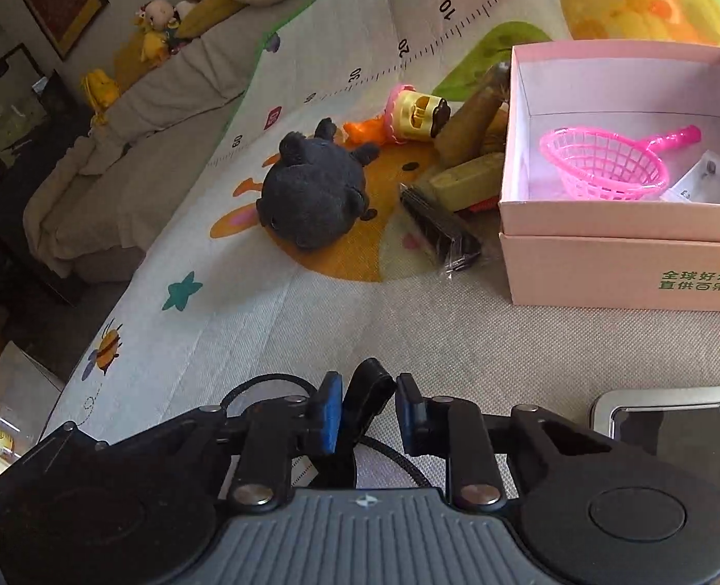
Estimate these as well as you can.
Q1. am i right that the smooth pink cardboard box at (620, 261) is further from camera than point (368, 171)
Answer yes or no.
A1. no

Q2. am i right that point (643, 295) is further from camera than point (276, 142)
Answer yes or no.
A2. no

Q3. am i right that point (360, 356) is further from camera than point (430, 98)
Answer yes or no.
A3. no

